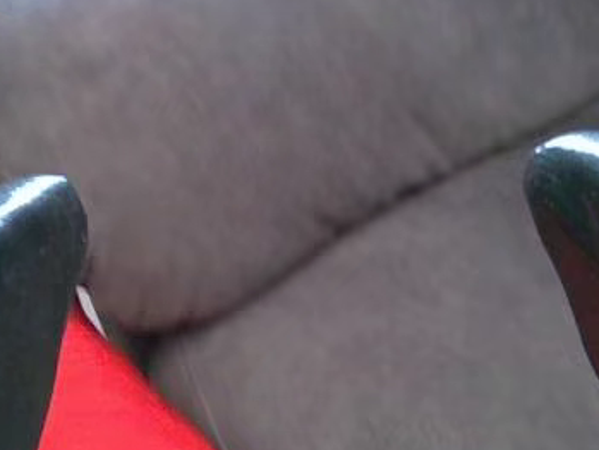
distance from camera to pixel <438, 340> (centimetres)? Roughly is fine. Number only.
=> 39
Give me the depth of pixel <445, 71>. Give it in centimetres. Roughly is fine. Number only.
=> 48
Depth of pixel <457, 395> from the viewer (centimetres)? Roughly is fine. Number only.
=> 37
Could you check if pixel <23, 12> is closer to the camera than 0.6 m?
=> Yes
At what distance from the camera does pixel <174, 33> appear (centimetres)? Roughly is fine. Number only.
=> 42
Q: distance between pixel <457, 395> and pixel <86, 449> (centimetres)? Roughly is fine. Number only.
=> 19
